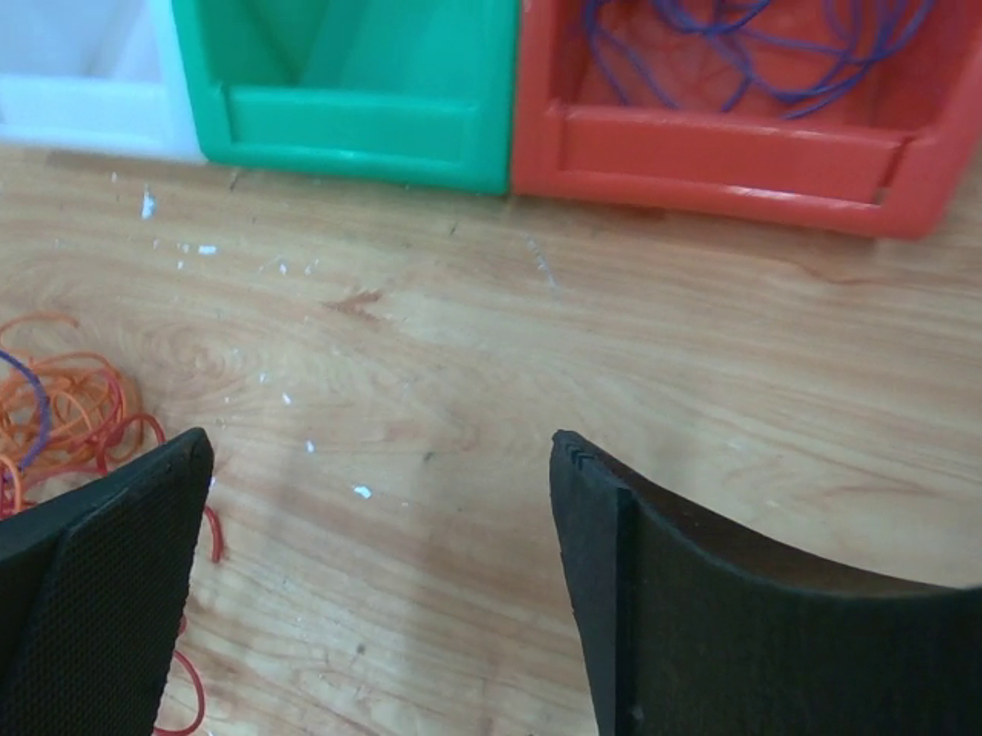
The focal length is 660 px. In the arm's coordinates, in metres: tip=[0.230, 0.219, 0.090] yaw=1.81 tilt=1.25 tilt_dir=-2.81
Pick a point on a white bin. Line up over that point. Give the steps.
White bin: pixel (68, 95)
Spot straight below the gripper: (451, 504)
Offset right in the image: about -0.146 m
Offset up in the image: about 0.162 m
Image right, in the arm's axes = (cos(yaw), sin(yaw)) = (cos(1.81), sin(1.81)) = (-0.237, 0.972)
Image up, in the arm's axes = (-sin(yaw), cos(yaw)) = (-0.972, -0.237)
Move = offset right * image right + offset up * image up = -0.146 * (-0.237, 0.972) + 0.162 * (-0.972, -0.237) = (-0.123, -0.180) m
Target = tip + move = (0.230, 0.219) + (-0.123, -0.180) = (0.107, 0.039) m
Distance to move = sqrt((-0.123)^2 + (-0.180)^2) = 0.218 m
Lined up already (within 0.02 m)? 0.218 >= 0.02, so no
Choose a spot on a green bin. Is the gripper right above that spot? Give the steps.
Green bin: pixel (290, 106)
Spot straight below the gripper: (451, 504)
Offset right in the image: about -0.045 m
Offset up in the image: about 0.132 m
Image right, in the arm's axes = (cos(yaw), sin(yaw)) = (cos(1.81), sin(1.81)) = (-0.237, 0.972)
Image up, in the arm's axes = (-sin(yaw), cos(yaw)) = (-0.972, -0.237)
Move = offset right * image right + offset up * image up = -0.045 * (-0.237, 0.972) + 0.132 * (-0.972, -0.237) = (-0.118, -0.075) m
Target = tip + move = (0.230, 0.219) + (-0.118, -0.075) = (0.112, 0.144) m
Distance to move = sqrt((-0.118)^2 + (-0.075)^2) = 0.140 m
Lined up (within 0.02 m)? 0.140 >= 0.02, so no
